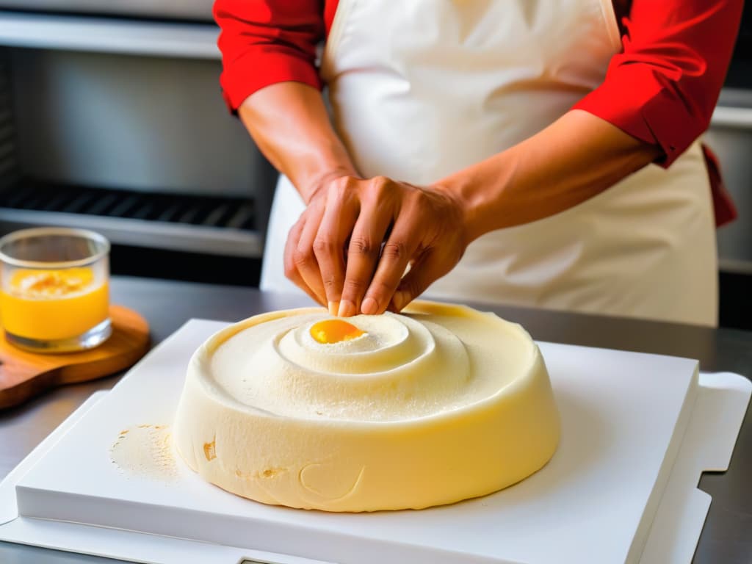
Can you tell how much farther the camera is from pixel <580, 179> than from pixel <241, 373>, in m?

Roughly 0.19 m farther from the camera.

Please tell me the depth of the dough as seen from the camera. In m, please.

Its depth is about 1.06 m.

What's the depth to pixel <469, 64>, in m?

Roughly 1.40 m from the viewpoint.

